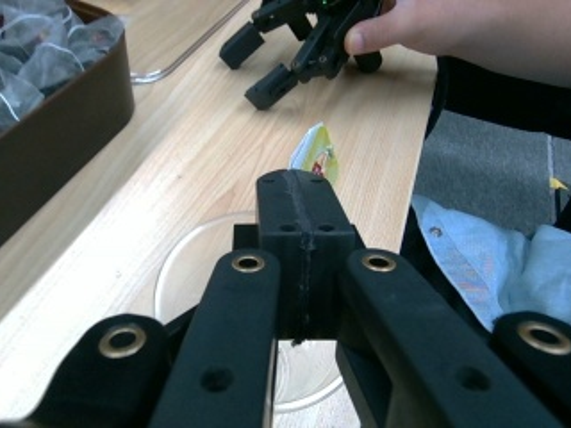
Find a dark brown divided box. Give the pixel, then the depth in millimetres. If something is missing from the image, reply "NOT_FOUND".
(16, 179), 207 mm
